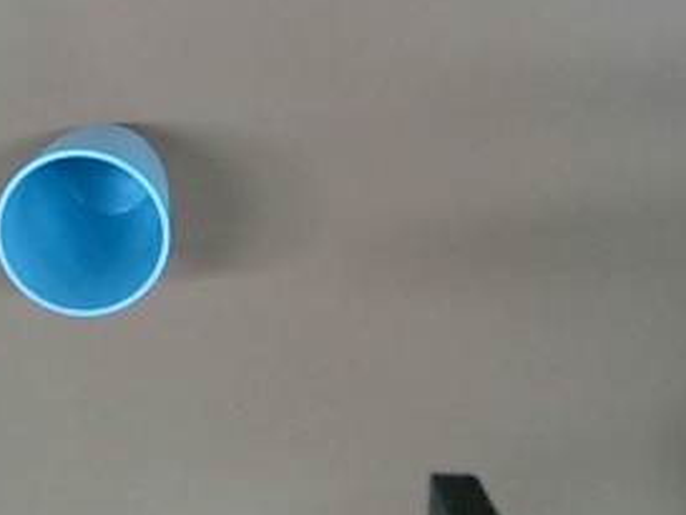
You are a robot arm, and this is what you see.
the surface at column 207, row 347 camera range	56.4 cm
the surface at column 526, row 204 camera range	55.2 cm
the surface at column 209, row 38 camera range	49.9 cm
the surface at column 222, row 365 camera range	56.9 cm
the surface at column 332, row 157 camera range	53.0 cm
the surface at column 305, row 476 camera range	60.1 cm
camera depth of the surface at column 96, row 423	57.5 cm
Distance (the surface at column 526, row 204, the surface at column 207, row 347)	19.6 cm
